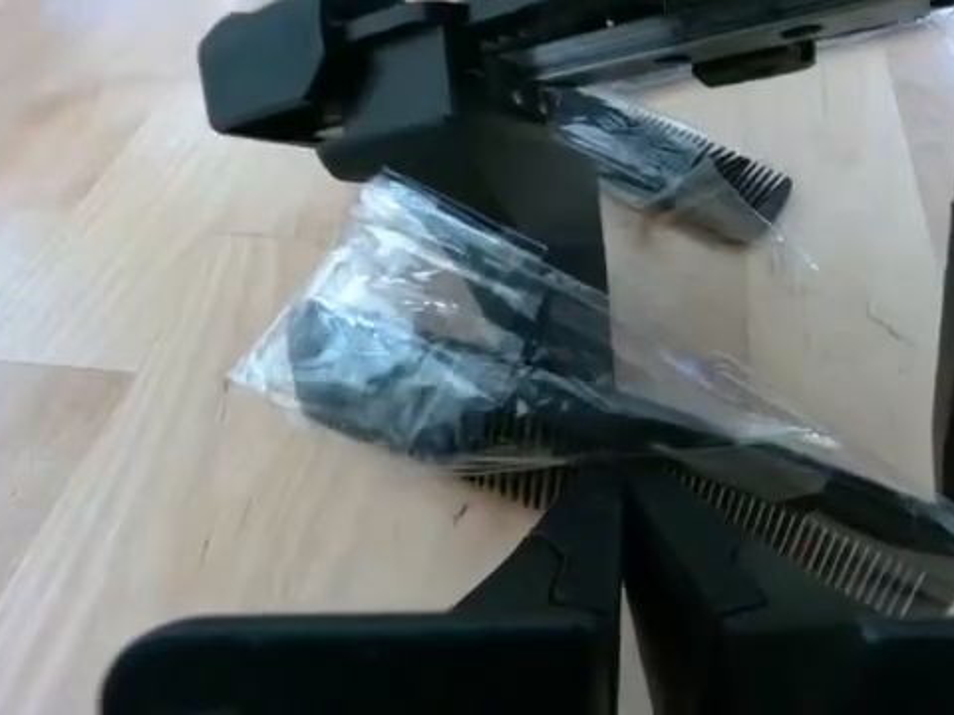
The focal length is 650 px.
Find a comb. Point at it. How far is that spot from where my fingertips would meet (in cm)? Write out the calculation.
Where the fingertips would meet: at (613, 477), depth: about 11.0 cm
Comb: at (670, 171), depth: about 16.6 cm
Ahead = object depth - fingertip depth = 16.6 - 11.0 = 5.6 cm
Right of the fingertips: about 2.0 cm
Down from the fingertips: about -6.9 cm
Total distance = sqrt(ahead^2 + right^2 + down^2) = sqrt(5.6^2 + 2.0^2 + (-6.9)^2) = 9.1 cm
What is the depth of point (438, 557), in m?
0.117
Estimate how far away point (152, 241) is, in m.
0.168
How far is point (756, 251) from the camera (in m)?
0.157
